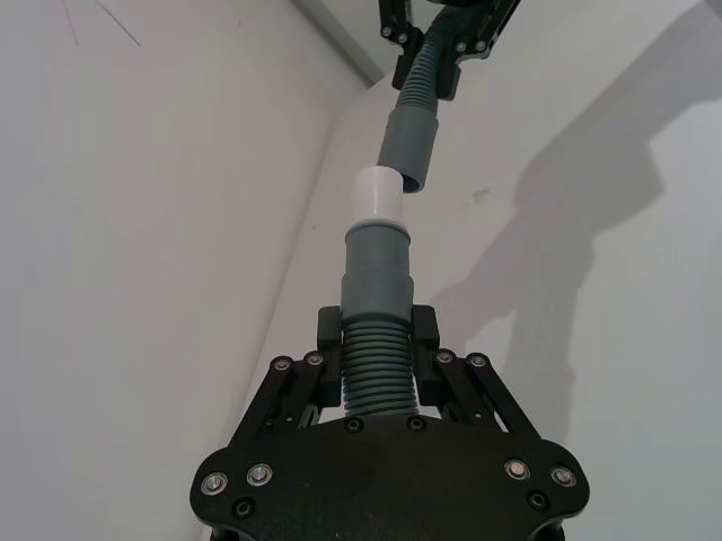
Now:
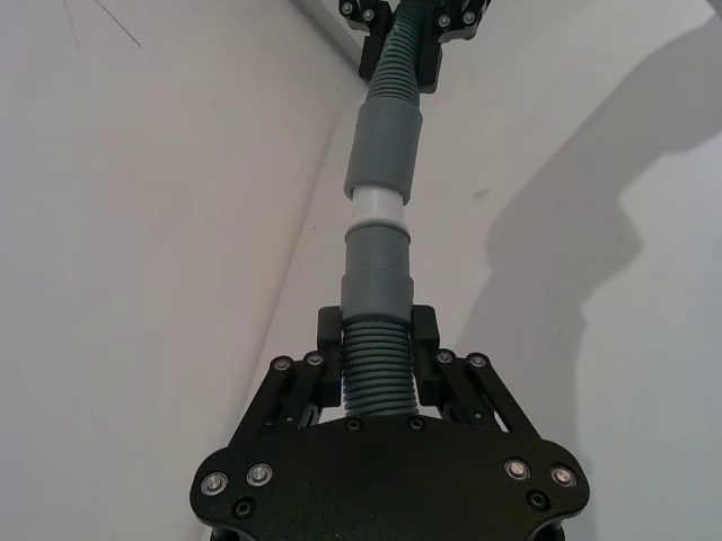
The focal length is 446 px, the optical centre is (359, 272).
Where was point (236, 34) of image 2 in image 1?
[235, 35]
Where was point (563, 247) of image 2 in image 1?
[561, 247]
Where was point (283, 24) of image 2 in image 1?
[283, 25]
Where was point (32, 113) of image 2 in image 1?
[31, 114]
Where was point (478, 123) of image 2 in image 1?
[477, 124]
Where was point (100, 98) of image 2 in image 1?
[100, 99]
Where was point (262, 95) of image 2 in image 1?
[261, 95]
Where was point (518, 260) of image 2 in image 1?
[516, 261]
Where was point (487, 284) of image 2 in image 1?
[485, 284]
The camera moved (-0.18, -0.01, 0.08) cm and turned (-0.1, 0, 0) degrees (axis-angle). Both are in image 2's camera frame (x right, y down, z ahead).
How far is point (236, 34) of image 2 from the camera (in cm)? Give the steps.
In image 1: (235, 35)
Lens distortion: small
Corrected for the turn = (235, 35) rotated by (0.1, 0, 0) degrees = (235, 34)
Disparity in x = 235 − 236 = -1 px, too small to triangulate
Depth by eye ≈ 73.1 cm
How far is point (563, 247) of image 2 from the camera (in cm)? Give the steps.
In image 1: (561, 247)
Lens distortion: small
Corrected for the turn = (561, 247) rotated by (0.1, 0, 0) degrees = (561, 246)
Disparity in x = 561 − 563 = -2 px, too small to triangulate
Depth by eye ≈ 33.1 cm
